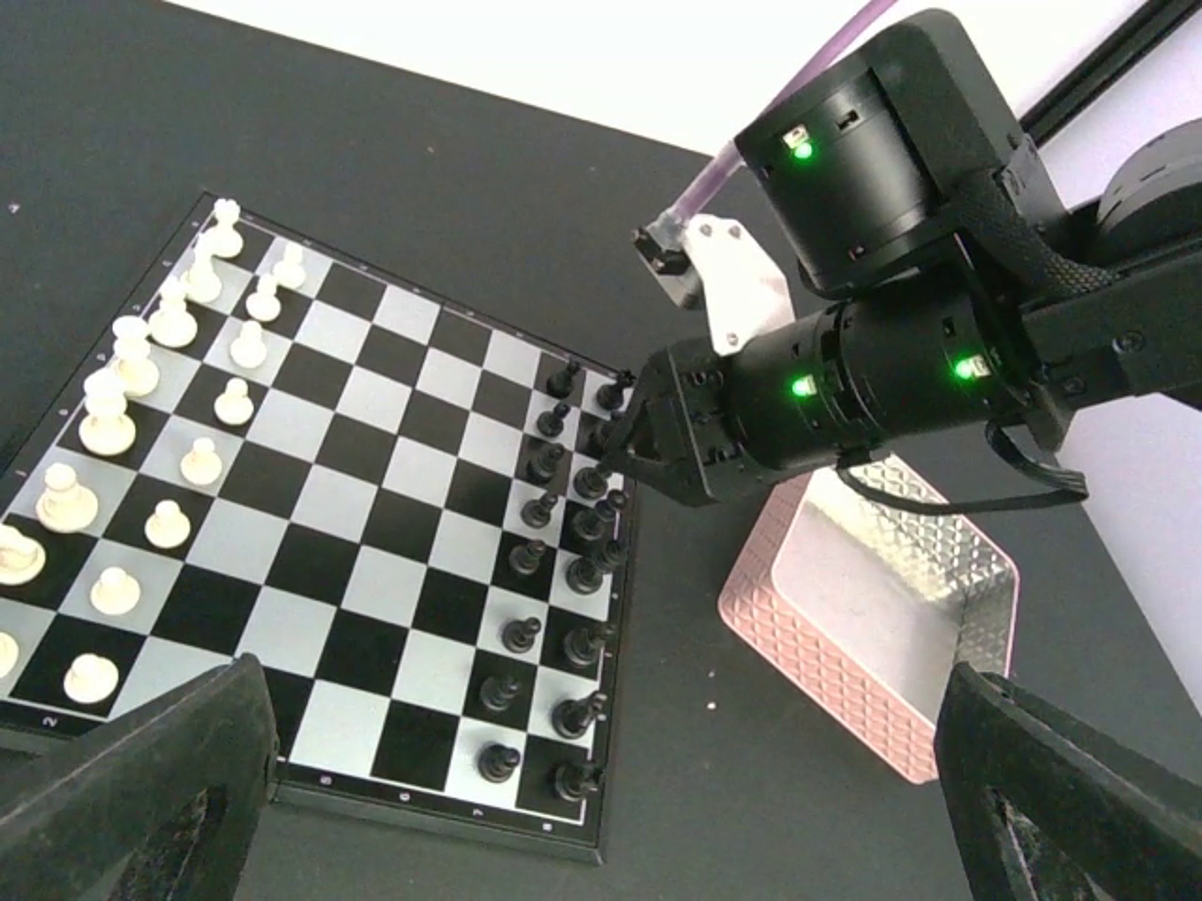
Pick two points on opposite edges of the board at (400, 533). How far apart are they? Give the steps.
True span ~ 27.7 cm
Edge pixels: (17, 455), (628, 580)
Span in pixels = sqrt((628 - 17)**2 + (580 - 455)**2) = 624 px
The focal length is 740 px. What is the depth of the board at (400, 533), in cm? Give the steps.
Depth = focal length * true span / span in pixels = 740 * 27.7 / 624 = 32.8 cm
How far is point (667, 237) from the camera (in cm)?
31.5
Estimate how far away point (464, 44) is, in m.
0.566
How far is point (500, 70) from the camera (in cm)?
59.4
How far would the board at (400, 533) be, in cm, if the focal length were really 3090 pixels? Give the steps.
Depth = focal length * true span / span in pixels = 3090 * 27.7 / 624 = 137.2 cm
